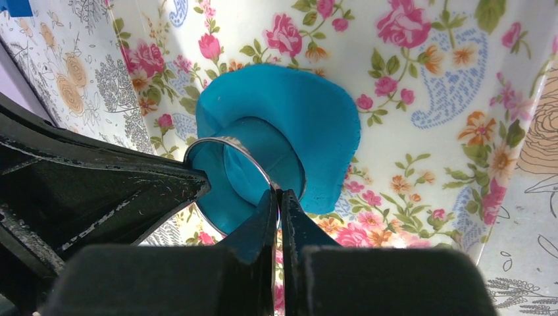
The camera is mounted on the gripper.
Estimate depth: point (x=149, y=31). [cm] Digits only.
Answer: 18
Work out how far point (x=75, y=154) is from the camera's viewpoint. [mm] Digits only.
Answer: 123
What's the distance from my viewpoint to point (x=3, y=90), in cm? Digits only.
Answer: 33
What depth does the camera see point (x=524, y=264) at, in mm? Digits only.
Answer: 130
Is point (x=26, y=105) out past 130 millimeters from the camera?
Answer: yes
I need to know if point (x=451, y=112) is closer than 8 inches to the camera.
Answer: yes
